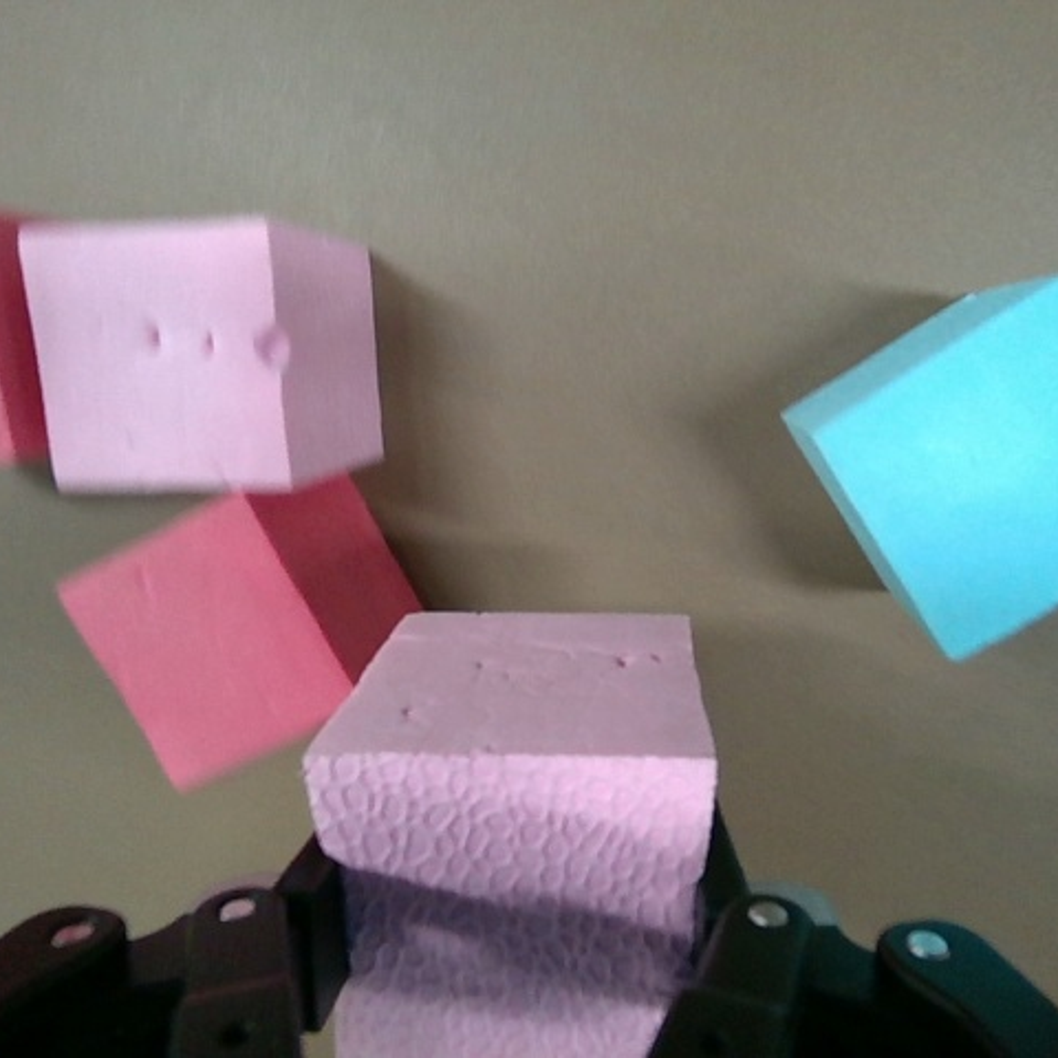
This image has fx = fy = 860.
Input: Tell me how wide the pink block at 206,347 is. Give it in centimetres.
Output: It measures about 8.0 centimetres.
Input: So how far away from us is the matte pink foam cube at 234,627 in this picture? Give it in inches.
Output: The camera is 8.2 inches from the matte pink foam cube at 234,627.
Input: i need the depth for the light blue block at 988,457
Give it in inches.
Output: About 7.0 inches from the camera.
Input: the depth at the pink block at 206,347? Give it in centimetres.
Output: 19.5 centimetres or so.
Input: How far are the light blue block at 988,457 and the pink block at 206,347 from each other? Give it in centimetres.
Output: About 17.4 centimetres apart.
